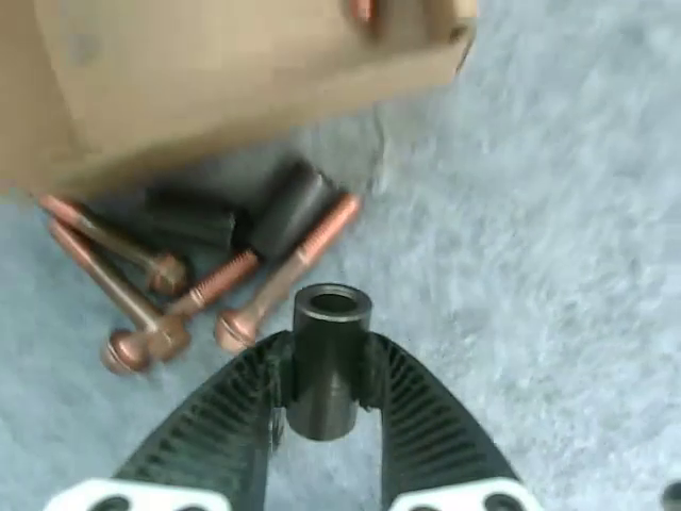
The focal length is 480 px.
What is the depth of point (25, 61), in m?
0.169
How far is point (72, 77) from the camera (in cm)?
18.3
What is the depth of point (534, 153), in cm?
16.9
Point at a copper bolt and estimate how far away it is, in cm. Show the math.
Pixel: (237, 327)
Edge pixels: (220, 345), (361, 204)
Size in the image = sqrt((361 - 220)^2 + (345 - 204)^2) = 199 px
True size ≈ 7.5 cm
Distance from the camera = focal length * true size / size in the image = 480 * 7.5 / 199 = 18.1 cm
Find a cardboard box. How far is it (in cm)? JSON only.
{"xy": [123, 89], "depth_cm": 18.2}
